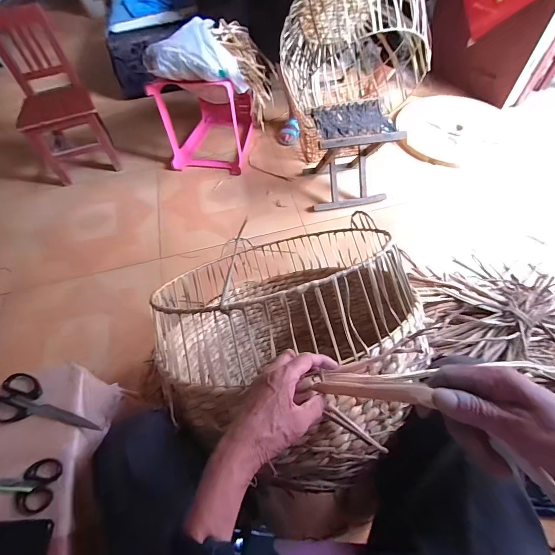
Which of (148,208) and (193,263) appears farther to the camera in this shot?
(148,208)

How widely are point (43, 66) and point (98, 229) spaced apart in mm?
749

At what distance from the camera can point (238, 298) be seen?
884 millimetres

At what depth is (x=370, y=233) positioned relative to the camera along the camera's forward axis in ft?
2.330

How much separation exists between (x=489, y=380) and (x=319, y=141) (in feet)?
3.228

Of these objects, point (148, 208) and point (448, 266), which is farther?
point (148, 208)

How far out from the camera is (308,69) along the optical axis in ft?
4.519

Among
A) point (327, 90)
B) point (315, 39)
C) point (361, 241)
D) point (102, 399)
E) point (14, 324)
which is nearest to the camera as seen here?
point (102, 399)

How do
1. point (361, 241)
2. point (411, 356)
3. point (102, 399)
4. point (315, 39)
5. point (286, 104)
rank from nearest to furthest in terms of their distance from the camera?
point (411, 356) → point (102, 399) → point (361, 241) → point (315, 39) → point (286, 104)

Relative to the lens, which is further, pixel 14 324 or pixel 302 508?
pixel 14 324

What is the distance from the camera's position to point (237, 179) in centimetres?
139.4

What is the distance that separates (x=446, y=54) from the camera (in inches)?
67.99

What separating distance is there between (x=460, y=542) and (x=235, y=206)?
3.998ft

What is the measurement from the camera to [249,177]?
1393 mm

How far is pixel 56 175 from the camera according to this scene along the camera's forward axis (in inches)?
54.07

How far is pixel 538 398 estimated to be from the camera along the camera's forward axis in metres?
0.244

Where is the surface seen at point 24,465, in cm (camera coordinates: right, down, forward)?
(-38.0, 28.3, 45.4)

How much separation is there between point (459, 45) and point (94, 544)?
94.56 inches

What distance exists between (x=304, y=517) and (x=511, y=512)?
52.9cm

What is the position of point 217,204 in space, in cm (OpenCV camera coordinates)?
(-26.6, -32.3, 134.0)

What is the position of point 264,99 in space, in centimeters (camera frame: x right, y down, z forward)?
(-5.8, -81.7, 138.5)

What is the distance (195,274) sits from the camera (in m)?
0.764

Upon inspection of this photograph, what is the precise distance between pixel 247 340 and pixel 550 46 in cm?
193.2
